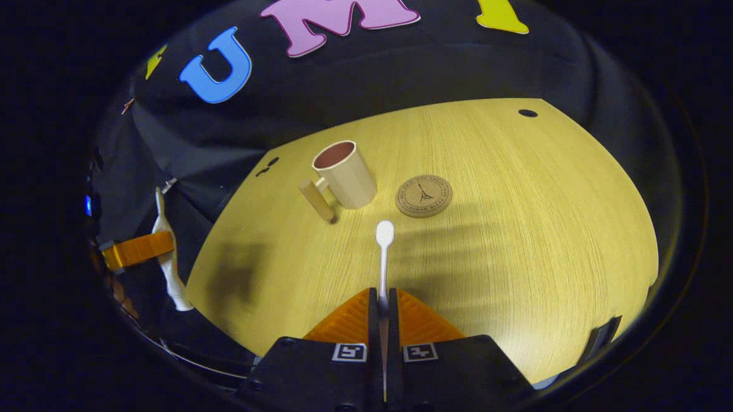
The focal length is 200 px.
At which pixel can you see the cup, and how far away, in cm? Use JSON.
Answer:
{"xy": [344, 174], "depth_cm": 28.7}

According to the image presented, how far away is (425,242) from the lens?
251mm

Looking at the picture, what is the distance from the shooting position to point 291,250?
34.1 cm

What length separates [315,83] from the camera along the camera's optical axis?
1.543ft

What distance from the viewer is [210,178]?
0.743 m

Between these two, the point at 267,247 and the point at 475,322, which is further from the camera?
the point at 267,247

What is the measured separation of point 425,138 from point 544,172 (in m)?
0.269

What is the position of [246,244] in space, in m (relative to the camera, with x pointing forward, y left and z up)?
(0.423, 0.297, -0.107)

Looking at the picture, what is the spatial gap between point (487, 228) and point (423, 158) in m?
0.209

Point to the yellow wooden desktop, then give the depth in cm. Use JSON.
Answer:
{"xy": [505, 237], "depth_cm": 20.3}

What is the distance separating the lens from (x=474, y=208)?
252mm

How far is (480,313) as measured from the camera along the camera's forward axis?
6.21 inches

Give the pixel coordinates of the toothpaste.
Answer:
(166, 256)

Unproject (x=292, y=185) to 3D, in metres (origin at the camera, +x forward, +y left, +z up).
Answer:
(0.490, 0.191, 0.060)

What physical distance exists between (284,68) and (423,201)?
561 millimetres

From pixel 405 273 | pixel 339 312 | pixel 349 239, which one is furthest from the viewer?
pixel 349 239

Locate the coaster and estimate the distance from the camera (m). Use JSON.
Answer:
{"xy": [423, 195], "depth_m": 0.305}

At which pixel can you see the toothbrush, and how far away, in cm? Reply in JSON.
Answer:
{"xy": [384, 241], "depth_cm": 15.4}

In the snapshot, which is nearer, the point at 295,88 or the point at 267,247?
the point at 267,247

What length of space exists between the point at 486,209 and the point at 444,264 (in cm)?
10.7

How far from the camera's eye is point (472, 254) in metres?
0.210

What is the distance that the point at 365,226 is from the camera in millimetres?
313
